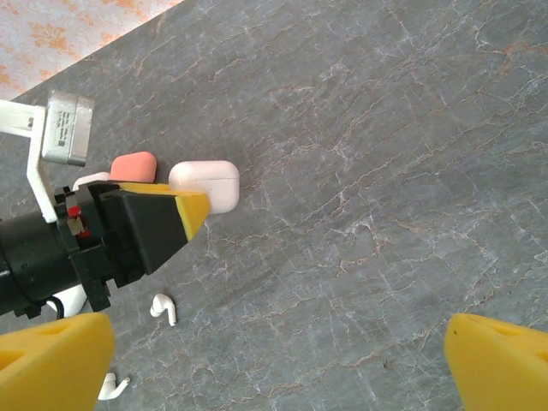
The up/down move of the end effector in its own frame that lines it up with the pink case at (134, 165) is 5.3 centimetres down.
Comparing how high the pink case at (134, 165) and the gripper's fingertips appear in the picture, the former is higher.
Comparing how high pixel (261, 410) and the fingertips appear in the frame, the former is lower.
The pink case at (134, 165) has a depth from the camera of 37.0 centimetres.
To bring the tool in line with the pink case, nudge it left.
